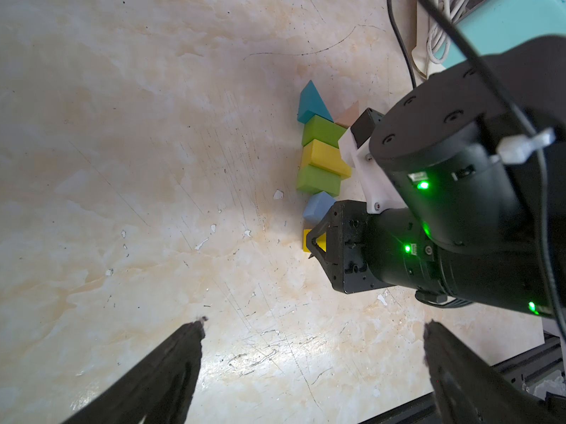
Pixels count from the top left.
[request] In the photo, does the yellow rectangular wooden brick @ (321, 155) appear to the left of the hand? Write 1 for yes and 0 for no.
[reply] 0
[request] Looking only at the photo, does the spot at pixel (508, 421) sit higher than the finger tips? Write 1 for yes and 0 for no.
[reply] 0.
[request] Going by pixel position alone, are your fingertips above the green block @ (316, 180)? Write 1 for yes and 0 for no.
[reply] 0.
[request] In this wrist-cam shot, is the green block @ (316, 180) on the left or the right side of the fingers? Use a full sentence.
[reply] In the photo, the green block @ (316, 180) is found to the right of the gripper.
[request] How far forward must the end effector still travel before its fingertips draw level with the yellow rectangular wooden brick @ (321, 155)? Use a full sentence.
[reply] For the fingertips to be even with the yellow rectangular wooden brick @ (321, 155), the arm must advance 217mm.
